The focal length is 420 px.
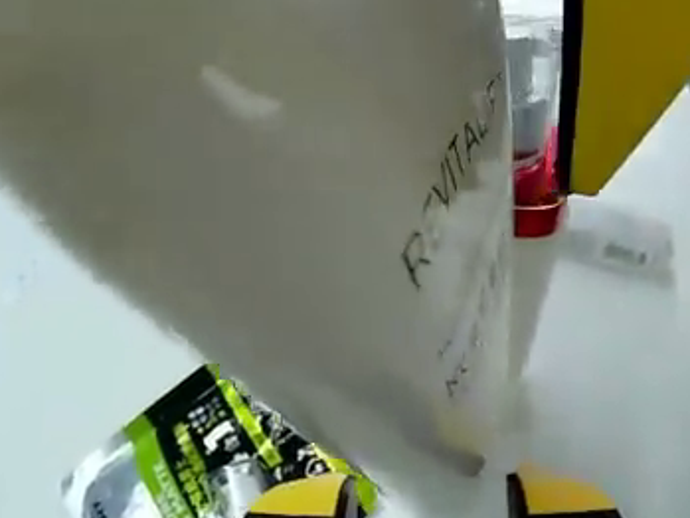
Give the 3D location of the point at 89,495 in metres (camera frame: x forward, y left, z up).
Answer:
(0.178, 0.153, -0.126)

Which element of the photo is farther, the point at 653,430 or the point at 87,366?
the point at 87,366

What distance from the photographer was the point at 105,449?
0.197 metres

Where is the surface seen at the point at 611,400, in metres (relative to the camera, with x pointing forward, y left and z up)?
(0.158, -0.123, -0.065)

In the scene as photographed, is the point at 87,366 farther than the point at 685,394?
Yes

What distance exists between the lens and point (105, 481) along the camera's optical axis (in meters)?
0.183

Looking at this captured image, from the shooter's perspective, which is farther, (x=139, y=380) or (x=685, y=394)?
(x=139, y=380)

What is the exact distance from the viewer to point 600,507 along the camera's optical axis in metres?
0.068

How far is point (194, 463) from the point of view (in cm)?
18.1

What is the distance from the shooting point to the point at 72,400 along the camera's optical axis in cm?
22.6

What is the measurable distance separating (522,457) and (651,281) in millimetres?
133

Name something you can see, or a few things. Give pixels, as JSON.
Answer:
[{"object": "white tube", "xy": [240, 107]}]

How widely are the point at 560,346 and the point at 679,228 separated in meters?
0.139

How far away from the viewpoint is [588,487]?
77 millimetres

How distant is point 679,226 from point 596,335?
121 millimetres

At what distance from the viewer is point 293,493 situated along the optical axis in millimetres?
91

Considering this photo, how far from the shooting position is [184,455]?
185 millimetres

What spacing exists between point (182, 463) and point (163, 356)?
0.072 metres
